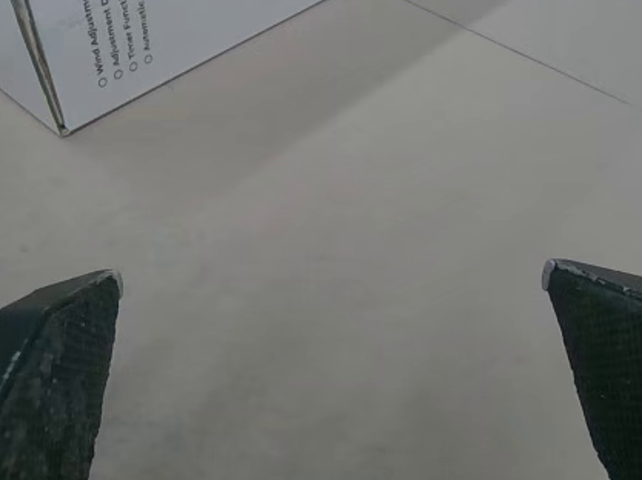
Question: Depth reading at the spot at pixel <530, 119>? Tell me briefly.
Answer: Depth: 0.222 meters.

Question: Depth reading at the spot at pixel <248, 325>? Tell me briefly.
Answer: Depth: 0.154 meters.

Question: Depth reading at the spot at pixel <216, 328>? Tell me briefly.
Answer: Depth: 0.153 meters.

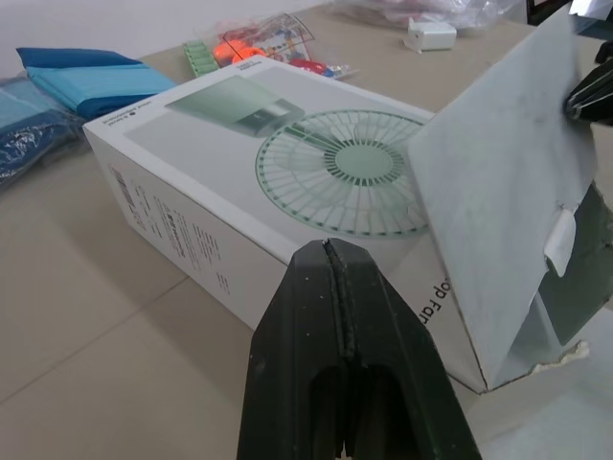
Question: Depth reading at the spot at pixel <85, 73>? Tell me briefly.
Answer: Depth: 0.351 meters.

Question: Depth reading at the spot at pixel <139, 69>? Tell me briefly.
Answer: Depth: 0.387 meters.

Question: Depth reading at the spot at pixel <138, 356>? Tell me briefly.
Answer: Depth: 0.199 meters.

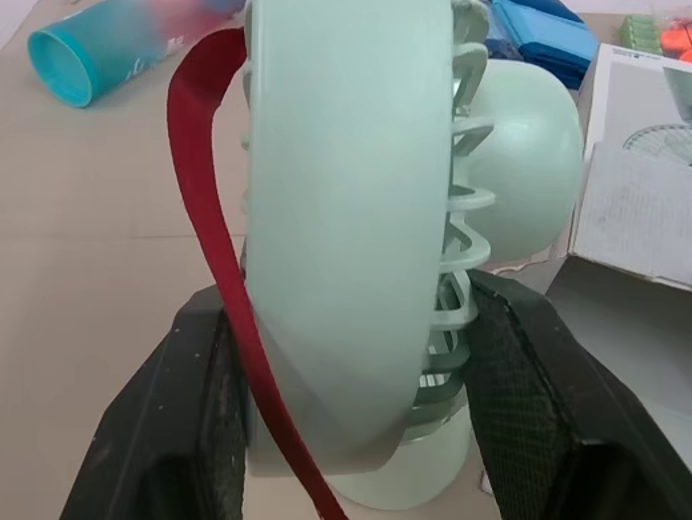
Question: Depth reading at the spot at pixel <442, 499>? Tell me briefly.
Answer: Depth: 0.232 meters.

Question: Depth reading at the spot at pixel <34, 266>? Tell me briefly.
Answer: Depth: 0.306 meters.

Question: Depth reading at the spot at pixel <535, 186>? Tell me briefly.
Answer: Depth: 0.112 meters.

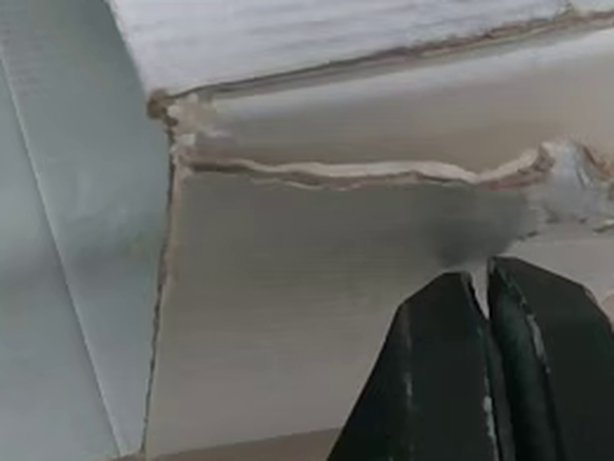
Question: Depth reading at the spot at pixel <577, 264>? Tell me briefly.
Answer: Depth: 0.110 meters.

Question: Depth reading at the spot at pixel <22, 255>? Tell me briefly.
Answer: Depth: 0.148 meters.

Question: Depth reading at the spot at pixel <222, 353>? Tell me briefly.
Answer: Depth: 0.108 meters.

